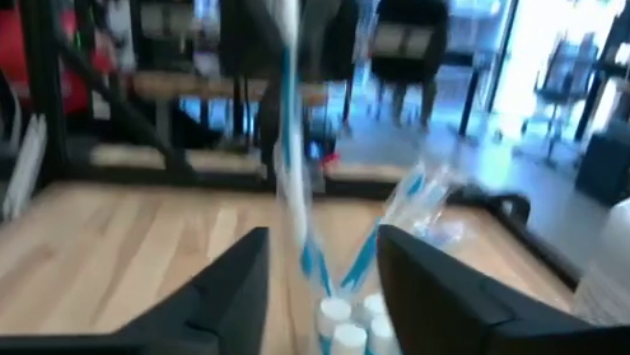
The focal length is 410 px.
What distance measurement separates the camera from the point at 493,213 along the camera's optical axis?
71.0 centimetres

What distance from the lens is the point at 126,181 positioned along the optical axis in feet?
2.19

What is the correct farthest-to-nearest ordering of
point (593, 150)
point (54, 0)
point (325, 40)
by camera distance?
point (593, 150)
point (54, 0)
point (325, 40)

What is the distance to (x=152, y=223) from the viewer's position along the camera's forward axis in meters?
0.56

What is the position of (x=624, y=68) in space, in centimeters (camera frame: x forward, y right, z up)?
(357.6, 257.6, 91.4)

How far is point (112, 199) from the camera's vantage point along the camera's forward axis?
62.2 cm

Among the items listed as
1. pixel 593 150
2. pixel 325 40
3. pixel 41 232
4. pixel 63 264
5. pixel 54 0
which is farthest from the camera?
pixel 593 150

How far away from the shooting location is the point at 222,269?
0.08m

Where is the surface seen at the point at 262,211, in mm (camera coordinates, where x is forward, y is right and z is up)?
(635, -81, -53)

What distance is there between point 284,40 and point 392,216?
0.669 feet

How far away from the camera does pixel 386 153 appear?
12.062 feet

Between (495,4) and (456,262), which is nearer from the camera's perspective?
(456,262)

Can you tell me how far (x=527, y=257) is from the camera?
587 millimetres

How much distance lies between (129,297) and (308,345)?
0.633ft

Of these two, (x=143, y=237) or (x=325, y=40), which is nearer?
(x=325, y=40)

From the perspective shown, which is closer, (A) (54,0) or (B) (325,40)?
(B) (325,40)

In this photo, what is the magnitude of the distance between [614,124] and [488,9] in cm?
202.2

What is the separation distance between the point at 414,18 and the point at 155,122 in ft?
5.13

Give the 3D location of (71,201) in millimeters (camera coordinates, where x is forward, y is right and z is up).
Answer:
(598, -365, -36)

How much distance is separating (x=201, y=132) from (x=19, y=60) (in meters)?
0.91

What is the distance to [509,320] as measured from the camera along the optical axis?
63mm

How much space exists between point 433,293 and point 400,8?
20.8cm

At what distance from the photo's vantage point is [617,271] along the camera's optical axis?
19.8 cm
